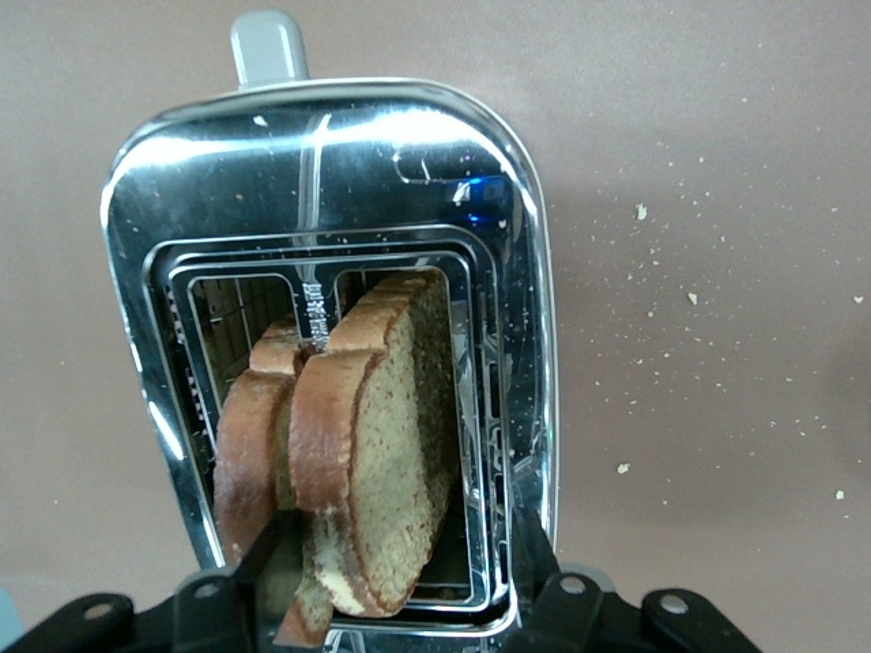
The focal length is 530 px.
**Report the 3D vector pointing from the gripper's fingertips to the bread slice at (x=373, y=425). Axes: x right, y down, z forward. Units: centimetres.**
[-0.9, -3.5, -1.1]

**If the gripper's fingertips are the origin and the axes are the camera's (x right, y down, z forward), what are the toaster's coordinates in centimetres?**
[-4.4, -10.2, -0.3]

